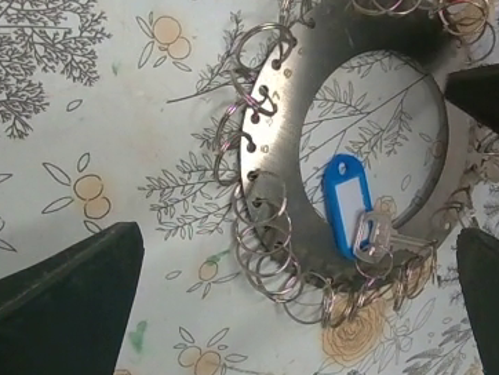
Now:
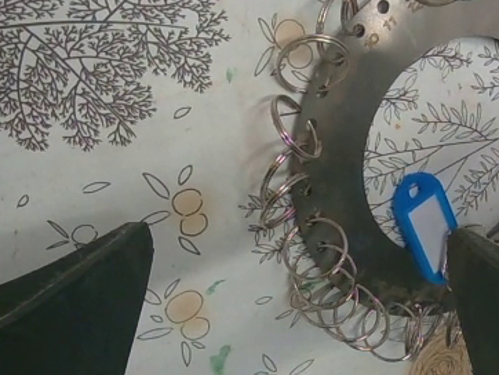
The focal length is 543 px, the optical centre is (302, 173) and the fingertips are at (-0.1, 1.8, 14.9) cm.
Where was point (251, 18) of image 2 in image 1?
[129, 17]
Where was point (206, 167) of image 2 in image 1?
[103, 153]
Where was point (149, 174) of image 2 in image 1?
[49, 163]
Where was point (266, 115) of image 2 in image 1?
[153, 103]
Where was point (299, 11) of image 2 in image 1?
[174, 8]
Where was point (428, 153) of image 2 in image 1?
[309, 128]
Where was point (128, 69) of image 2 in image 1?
[19, 68]
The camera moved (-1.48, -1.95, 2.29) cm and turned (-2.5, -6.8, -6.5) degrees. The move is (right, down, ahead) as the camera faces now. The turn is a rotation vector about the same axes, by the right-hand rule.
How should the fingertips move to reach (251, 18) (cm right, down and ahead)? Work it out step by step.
Match in image 1: (129, 17)
Lens distortion: small
With the camera's turn undone = (129, 17) rotated by (2.5, 6.8, 6.5) degrees = (215, -19)
Shift in y = -19 - 18 = -37 px
Pixels from centre = -19 - 173 = -192 px
Depth = (focal length * move down - pixels from centre * move ahead) / shift = (543 * (-1.95) - (-192) * 2.29) / (-37) = (-1058.85 - (-439.68)) / (-37) = -619.17 / (-37) = 16.7 cm
Right of the camera = (x - centre x) * depth / focal length = (251 - 302) * 16.7 / 543 = -1.6 cm
Down from the camera = (y - centre y) * depth / focal length = (18 - 173) * 16.7 / 543 = -4.8 cm
From the fingertips = (right, down, depth) - fingertips = (-1.6, -4.8, 16.7) - (-0.1, 1.8, 14.9) = (-1.5, -6.6, 1.8) cm
Between the fingers? no
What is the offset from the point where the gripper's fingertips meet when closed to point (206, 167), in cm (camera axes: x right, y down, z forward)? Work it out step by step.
Match in image 1: (103, 153)
Lens distortion: small
With the camera's turn undone = (103, 153) rotated by (2.5, 6.8, 6.5) degrees = (177, 112)
Shift in y = 112 - 167 = -55 px
Pixels from centre = 112 - 173 = -61 px
Depth = (focal length * move down - pixels from centre * move ahead) / shift = (543 * (-1.95) - (-61) * 2.29) / (-55) = (-1058.85 - (-139.69)) / (-55) = -919.16 / (-55) = 16.7 cm
Right of the camera = (x - centre x) * depth / focal length = (206 - 302) * 16.7 / 543 = -3.0 cm
Down from the camera = (y - centre y) * depth / focal length = (167 - 173) * 16.7 / 543 = -0.2 cm
From the fingertips = (right, down, depth) - fingertips = (-3.0, -0.2, 16.7) - (-0.1, 1.8, 14.9) = (-2.9, -2.0, 1.8) cm
Between the fingers? no
